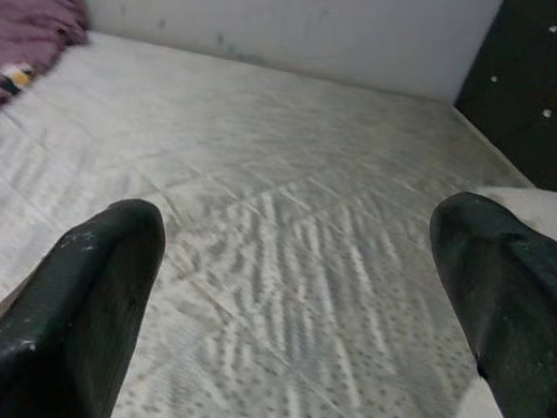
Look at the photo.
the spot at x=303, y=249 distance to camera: 69.7cm.
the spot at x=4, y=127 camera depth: 77.7cm.
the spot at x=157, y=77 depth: 109.9cm.
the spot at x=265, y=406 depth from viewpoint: 47.1cm.
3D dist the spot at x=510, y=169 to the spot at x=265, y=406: 96.8cm.
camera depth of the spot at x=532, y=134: 111.6cm.
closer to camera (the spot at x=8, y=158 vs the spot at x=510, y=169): The spot at x=8, y=158.
